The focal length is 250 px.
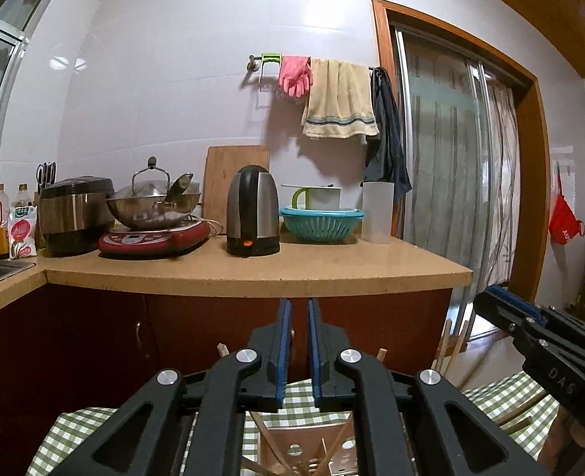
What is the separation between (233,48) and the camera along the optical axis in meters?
0.899

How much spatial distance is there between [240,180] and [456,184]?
1.423 m

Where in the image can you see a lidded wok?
(152, 208)

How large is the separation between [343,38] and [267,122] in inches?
23.35

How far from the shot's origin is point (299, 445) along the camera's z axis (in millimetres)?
187

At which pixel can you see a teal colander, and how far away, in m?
[321, 224], 0.777 m

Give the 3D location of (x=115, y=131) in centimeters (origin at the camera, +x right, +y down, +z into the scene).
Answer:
(-83.3, -50.6, 90.8)

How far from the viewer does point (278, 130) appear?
0.986 metres

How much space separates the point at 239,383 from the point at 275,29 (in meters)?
1.321

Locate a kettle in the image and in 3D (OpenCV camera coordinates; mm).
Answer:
(253, 210), at (-96, -68, 620)

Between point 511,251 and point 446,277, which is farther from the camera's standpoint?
point 511,251

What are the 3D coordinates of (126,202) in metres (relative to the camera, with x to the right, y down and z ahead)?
(-0.466, -0.103, 0.601)

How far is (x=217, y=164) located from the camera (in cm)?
95.6

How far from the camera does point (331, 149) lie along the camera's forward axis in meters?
1.015

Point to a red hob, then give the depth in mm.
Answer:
(155, 239), 586 mm

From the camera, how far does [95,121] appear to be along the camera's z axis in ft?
2.901

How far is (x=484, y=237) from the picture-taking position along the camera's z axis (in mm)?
1294

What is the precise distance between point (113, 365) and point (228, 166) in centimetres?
81.1

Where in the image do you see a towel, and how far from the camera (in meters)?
(339,102), 0.894 meters

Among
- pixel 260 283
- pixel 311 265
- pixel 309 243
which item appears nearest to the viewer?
pixel 260 283

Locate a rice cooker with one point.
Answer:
[74,214]

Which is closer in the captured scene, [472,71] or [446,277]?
[446,277]

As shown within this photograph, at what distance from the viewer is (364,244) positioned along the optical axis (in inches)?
32.10
